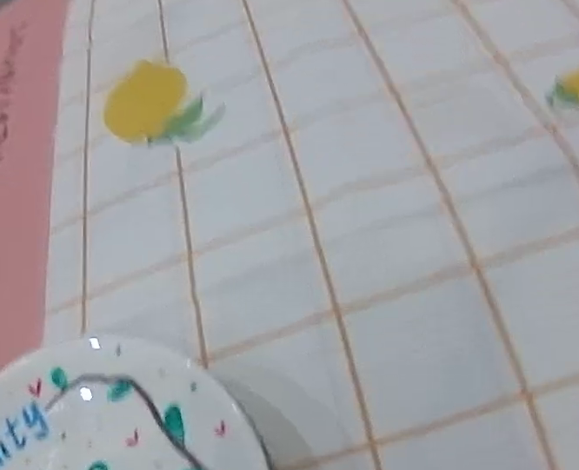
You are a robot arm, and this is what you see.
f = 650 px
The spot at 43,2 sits 46 centimeters from the camera.
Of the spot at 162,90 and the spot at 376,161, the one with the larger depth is the spot at 162,90.
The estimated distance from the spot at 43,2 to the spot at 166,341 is 35 centimeters.
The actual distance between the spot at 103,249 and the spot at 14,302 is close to 5 centimeters.
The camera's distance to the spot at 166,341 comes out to 23 centimeters.
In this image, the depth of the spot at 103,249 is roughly 27 centimeters.
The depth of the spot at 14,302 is 27 centimeters.
